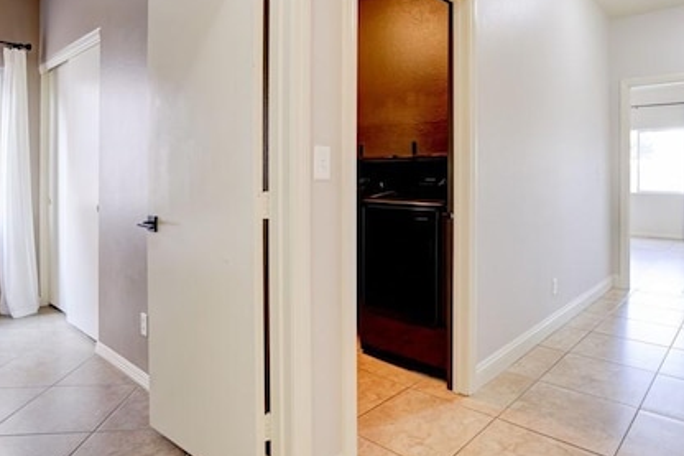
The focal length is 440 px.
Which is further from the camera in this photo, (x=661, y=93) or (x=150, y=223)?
(x=661, y=93)

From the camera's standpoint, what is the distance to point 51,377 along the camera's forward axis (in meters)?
2.87

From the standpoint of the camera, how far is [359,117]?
350 cm

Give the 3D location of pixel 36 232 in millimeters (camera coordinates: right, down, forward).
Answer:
(-2586, 8, 4192)

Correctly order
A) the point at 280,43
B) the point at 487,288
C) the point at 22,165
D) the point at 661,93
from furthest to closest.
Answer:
the point at 661,93, the point at 22,165, the point at 487,288, the point at 280,43

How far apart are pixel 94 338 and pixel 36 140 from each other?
1.91 m

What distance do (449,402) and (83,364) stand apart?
2234 millimetres

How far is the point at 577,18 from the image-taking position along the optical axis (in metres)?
3.47

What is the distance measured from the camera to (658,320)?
133 inches

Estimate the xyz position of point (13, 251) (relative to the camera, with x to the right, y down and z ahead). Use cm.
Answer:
(-263, 15, 401)

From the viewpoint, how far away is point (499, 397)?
7.76 ft

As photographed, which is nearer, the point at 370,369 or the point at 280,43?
the point at 280,43

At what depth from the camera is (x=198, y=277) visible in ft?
6.04

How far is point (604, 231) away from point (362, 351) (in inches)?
111

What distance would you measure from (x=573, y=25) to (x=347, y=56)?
2837mm

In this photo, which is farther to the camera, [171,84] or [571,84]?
[571,84]

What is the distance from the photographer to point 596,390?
7.73 feet

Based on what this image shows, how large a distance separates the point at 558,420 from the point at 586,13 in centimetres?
346

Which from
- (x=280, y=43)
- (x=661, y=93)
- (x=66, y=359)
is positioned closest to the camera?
(x=280, y=43)

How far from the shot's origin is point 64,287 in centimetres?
394

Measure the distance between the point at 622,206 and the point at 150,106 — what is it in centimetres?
439

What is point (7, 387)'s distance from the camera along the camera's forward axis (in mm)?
2791

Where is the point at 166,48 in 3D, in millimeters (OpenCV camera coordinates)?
(-738, -777, 1928)
